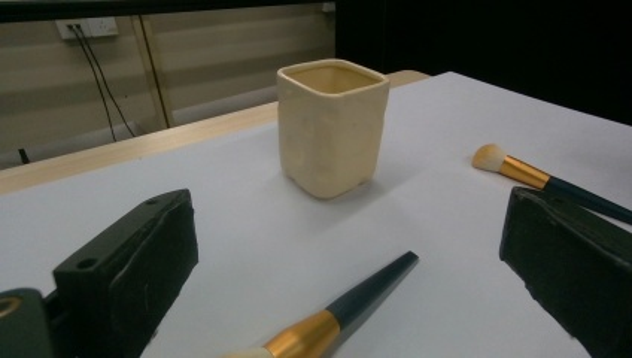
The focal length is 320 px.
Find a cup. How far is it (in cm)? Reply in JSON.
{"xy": [312, 145], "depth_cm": 27.6}
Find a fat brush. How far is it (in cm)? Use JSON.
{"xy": [301, 342], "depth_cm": 17.7}
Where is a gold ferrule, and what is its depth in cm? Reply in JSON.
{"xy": [516, 169], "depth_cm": 34.5}
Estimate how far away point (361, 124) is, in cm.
27.7
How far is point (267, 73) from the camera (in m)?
1.673
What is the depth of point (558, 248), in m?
0.070
